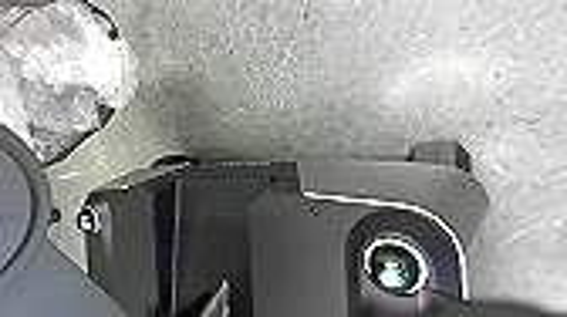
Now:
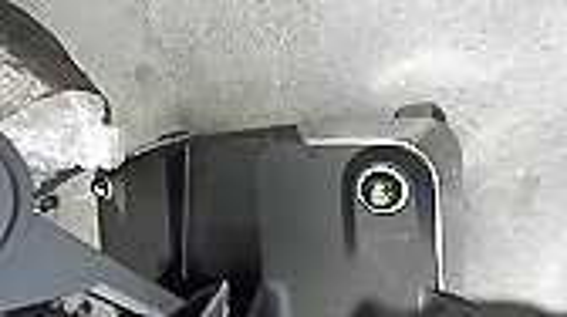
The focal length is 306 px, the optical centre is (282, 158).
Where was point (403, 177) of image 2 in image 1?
[421, 253]
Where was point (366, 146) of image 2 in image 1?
[376, 207]
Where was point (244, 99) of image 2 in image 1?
[245, 122]
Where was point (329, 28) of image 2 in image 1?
[337, 48]
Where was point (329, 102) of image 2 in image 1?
[336, 130]
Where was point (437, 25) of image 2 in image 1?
[460, 48]
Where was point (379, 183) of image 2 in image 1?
[391, 261]
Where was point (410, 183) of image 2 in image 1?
[429, 264]
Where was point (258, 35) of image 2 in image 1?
[260, 54]
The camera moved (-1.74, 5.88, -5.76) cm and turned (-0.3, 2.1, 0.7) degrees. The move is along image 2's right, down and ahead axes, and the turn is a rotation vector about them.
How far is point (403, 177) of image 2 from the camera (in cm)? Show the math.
Same point in image 1: (421, 253)
Lens distortion: small
Without the rotation = (421, 253) rotated by (0.3, -2.1, -0.7) degrees = (409, 248)
Disparity in y = 248 − 177 = 71 px
Pixels from centre = 248 − 158 = 90 px
Depth = (focal length × move down − pixels from centre × move ahead) / disparity = (306 × 5.88 − 90 × (-5.76)) / 71 = (1799.28 − (-518.4)) / 71 = 2317.68 / 71 = 32.6 cm
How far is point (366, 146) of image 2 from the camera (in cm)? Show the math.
Same point in image 1: (376, 207)
Lens distortion: small
Without the rotation = (376, 207) rotated by (0.3, -2.1, -0.7) degrees = (364, 204)
Disparity in y = 204 − 146 = 58 px
Pixels from centre = 204 − 158 = 46 px
Depth = (focal length × move down − pixels from centre × move ahead) / disparity = (306 × 5.88 − 46 × (-5.76)) / 58 = (1799.28 − (-264.96)) / 58 = 2064.24 / 58 = 35.6 cm
